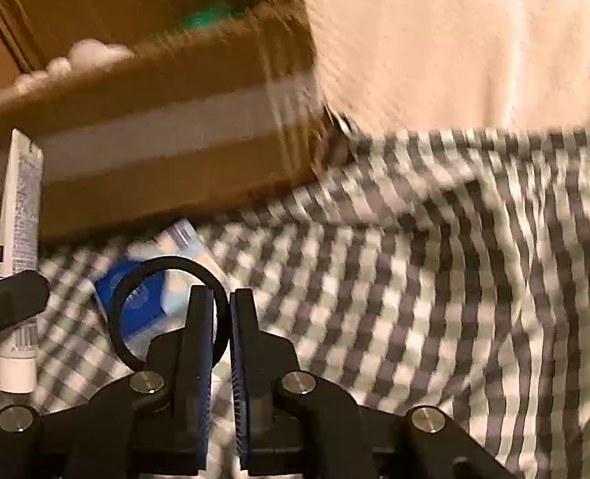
<question>Range to point (401, 404)? Say it as you would aloud.</question>
<answer>Two hundred one millimetres</answer>
<question>Work out how far point (241, 152) is from point (39, 423). Say it as you would aloud.</question>
<answer>One hundred eighty-six millimetres</answer>
<question>What is the range offset of point (336, 346) behind point (39, 423)? Say it as you would aloud.</question>
<answer>One hundred sixty-five millimetres</answer>
<question>Could you check which is nearer to the camera, point (241, 152) or point (277, 257)?</question>
<answer>Point (241, 152)</answer>
<question>I'd like the distance from the camera to point (277, 401). Say it as you would aloud.</question>
<answer>Eighty millimetres</answer>
<question>Estimate the camera's range to point (187, 443). Say it as you would aloud.</question>
<answer>Sixty-eight millimetres</answer>
<question>What's the length of the vector from point (277, 401) to point (277, 257)? Say it as you would aloud.</question>
<answer>One hundred eighty-six millimetres</answer>
